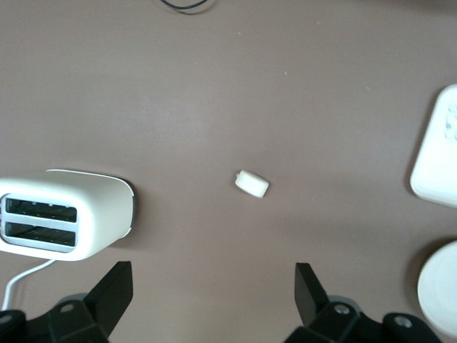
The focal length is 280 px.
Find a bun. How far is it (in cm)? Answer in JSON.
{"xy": [251, 184], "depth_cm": 55.2}
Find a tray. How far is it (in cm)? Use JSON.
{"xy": [439, 153], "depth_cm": 53.7}
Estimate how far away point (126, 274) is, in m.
0.144
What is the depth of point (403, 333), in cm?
8.9
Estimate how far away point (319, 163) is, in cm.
56.3
